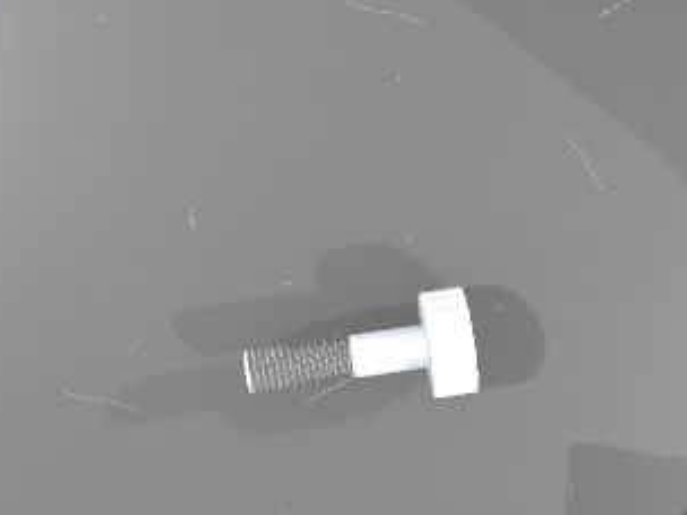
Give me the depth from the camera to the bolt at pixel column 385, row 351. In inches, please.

8.2 inches

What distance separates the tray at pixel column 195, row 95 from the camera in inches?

8.4 inches

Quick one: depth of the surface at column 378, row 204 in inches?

8.6 inches

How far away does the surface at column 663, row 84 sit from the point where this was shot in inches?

8.5 inches

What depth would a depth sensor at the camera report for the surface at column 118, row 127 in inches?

8.4 inches

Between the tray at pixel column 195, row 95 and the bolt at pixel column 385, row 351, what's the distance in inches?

2.3 inches

